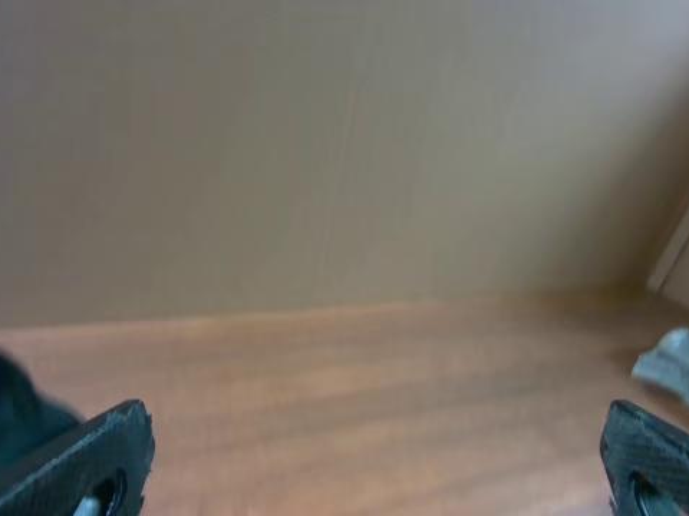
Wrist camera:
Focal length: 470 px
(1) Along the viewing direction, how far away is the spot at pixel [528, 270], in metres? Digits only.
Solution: 0.814
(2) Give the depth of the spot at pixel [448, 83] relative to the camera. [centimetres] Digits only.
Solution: 59.2
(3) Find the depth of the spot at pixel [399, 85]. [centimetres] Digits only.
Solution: 57.0
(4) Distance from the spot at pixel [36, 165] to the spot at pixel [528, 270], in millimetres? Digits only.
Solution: 726
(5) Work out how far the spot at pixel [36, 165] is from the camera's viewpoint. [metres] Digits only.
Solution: 0.484
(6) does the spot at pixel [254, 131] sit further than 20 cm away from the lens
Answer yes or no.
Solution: yes
